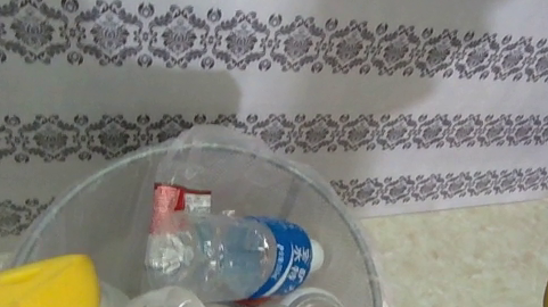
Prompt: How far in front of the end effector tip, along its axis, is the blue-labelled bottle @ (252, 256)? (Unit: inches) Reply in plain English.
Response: Ignoring sideways offset, the blue-labelled bottle @ (252, 256) is ahead of the fingertips along the tool axis by 7.4 inches.

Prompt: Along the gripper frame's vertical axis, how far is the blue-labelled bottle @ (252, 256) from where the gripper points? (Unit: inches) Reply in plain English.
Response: The gripper's vertical error to the blue-labelled bottle @ (252, 256), expressed in its own frame, is 6.7 inches down.

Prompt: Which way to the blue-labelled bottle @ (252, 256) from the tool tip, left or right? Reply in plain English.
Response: To bring the tool in line with the blue-labelled bottle @ (252, 256), nudge it left.

